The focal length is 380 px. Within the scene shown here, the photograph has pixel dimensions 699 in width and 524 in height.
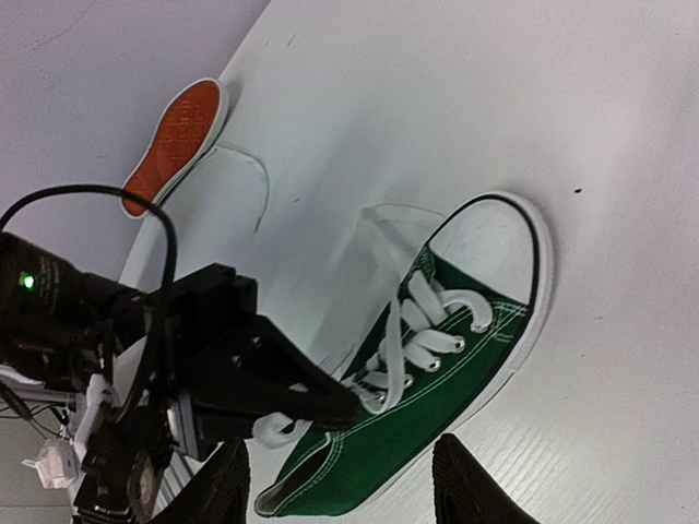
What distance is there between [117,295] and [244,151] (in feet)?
0.963

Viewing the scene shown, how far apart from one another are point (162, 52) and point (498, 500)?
656 millimetres

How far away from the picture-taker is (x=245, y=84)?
49.5cm

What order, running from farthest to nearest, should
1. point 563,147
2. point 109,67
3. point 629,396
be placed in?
1. point 109,67
2. point 563,147
3. point 629,396

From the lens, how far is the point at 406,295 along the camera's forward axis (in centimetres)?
21.9

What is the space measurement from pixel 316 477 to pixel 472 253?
16.7 cm

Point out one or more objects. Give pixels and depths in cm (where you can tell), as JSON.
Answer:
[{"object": "white lace", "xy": [431, 328]}, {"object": "orange-red shoe", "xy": [175, 142], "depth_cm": 49.0}]

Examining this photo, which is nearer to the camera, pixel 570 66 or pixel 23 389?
pixel 570 66

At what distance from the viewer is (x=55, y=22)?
0.357 m

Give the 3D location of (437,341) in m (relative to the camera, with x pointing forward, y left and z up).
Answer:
(0.197, -0.052, -0.043)

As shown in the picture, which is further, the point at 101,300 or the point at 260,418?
the point at 101,300

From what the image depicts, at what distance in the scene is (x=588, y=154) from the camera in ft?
0.681

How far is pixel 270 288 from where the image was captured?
35.8cm

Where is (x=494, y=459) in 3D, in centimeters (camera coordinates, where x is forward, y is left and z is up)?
(20.2, -9.6, -12.4)

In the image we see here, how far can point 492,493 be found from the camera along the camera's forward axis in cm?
6.3

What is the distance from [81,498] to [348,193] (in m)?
0.289

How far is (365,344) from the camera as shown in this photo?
24.3cm

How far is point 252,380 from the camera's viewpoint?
169 mm
